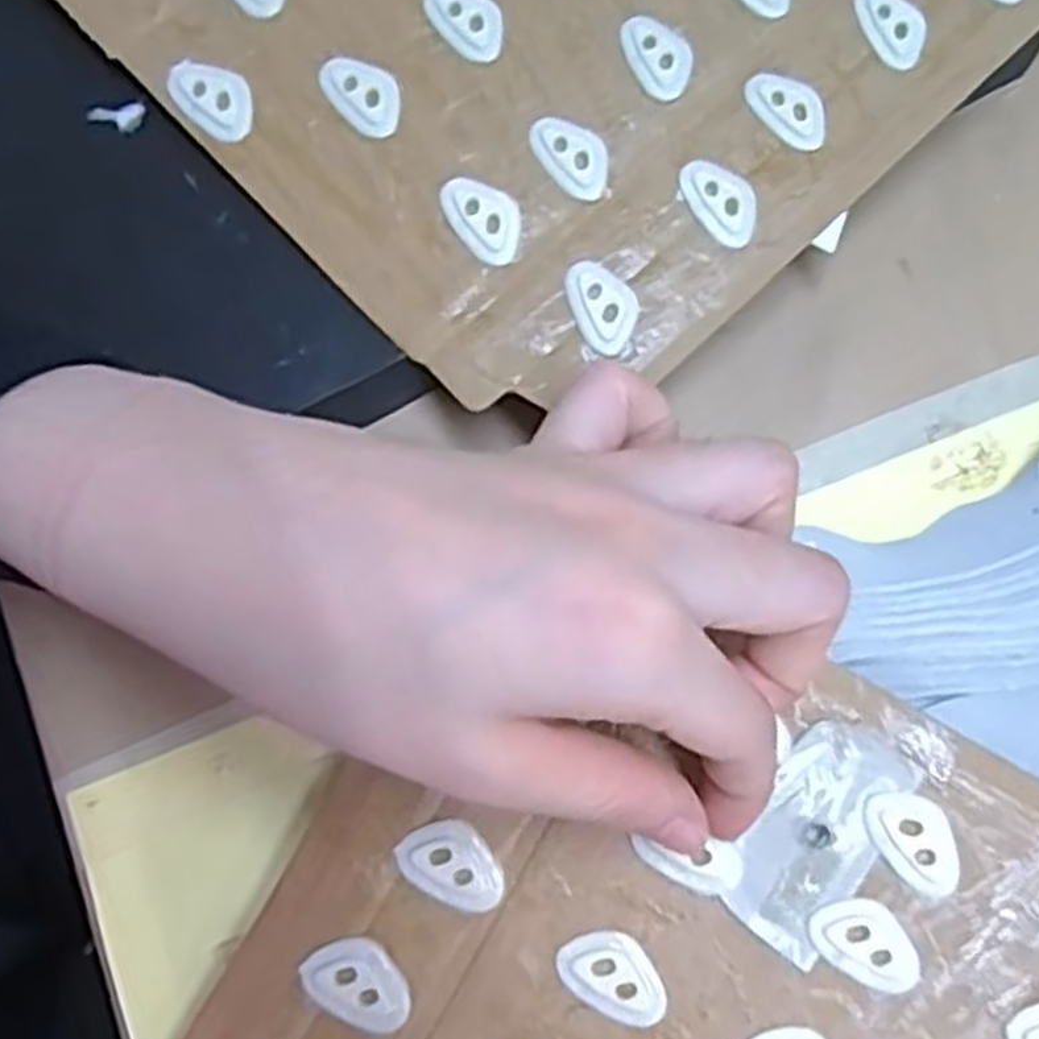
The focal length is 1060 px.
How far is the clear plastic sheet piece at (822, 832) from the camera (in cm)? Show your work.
Opposite edges: (871, 735), (760, 940)
Real size ≈ 5.4 cm
Size in pixels = √((871 - 760)² + (940 - 735)²) = 233 px
Distance from the camera = focal length × real size / size in pixels = 1060 × 5.4 / 233 = 24.6 cm
